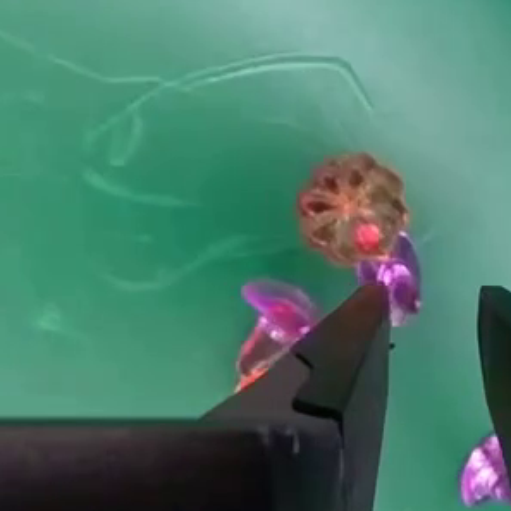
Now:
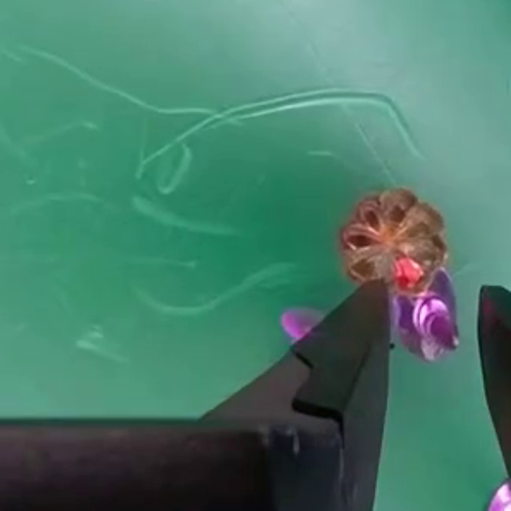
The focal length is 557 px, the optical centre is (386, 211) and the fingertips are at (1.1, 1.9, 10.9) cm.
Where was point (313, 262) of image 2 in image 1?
[272, 231]
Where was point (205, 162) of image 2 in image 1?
[157, 132]
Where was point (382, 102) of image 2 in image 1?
[338, 66]
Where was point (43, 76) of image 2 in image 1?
out of view
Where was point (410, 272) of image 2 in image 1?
[370, 237]
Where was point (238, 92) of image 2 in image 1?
[188, 59]
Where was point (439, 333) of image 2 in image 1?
[403, 298]
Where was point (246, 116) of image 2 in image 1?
[198, 83]
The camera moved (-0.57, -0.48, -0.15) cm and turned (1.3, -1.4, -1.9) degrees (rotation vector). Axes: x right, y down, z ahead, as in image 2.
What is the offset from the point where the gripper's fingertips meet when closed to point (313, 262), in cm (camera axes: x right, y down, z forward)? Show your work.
Same point in image 1: (272, 231)
Lens distortion: small
Without the rotation = (272, 231) rotated by (-1.3, 1.4, 1.9) degrees = (285, 240)
Disparity in x = 285 - 313 = -28 px
Pixels from centre = 285 - 386 = -101 px
Depth = (focal length * move right - pixels from centre * move ahead) / disparity = (557 * (-0.57) - (-101) * (-0.15)) / (-28) = (-317.49 - 15.15) / (-28) = -332.64 / (-28) = 11.9 cm
Right of the camera = (x - centre x) * depth / focal length = (313 - 386) * 11.9 / 557 = -1.6 cm
Down from the camera = (y - centre y) * depth / focal length = (262 - 211) * 11.9 / 557 = 1.1 cm
From the fingertips = (right, down, depth) - fingertips = (-1.6, 1.1, 11.9) - (1.1, 1.9, 10.9) = (-2.7, -0.8, 1.0) cm
Is that point where the fingertips would close? maybe
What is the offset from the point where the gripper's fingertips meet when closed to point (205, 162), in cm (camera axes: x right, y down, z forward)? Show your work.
Same point in image 1: (157, 132)
Lens distortion: small
Without the rotation = (157, 132) rotated by (-1.3, 1.4, 1.9) degrees = (176, 138)
Disparity in x = 176 - 205 = -29 px
Pixels from centre = 176 - 386 = -210 px
Depth = (focal length * move right - pixels from centre * move ahead) / disparity = (557 * (-0.57) - (-210) * (-0.15)) / (-29) = (-317.49 - 31.5) / (-29) = -348.99 / (-29) = 12.0 cm
Right of the camera = (x - centre x) * depth / focal length = (205 - 386) * 12.0 / 557 = -3.9 cm
Down from the camera = (y - centre y) * depth / focal length = (162 - 211) * 12.0 / 557 = -1.1 cm
From the fingertips = (right, down, depth) - fingertips = (-3.9, -1.1, 12.0) - (1.1, 1.9, 10.9) = (-5.0, -3.0, 1.1) cm
Is that point where the fingertips would close? no
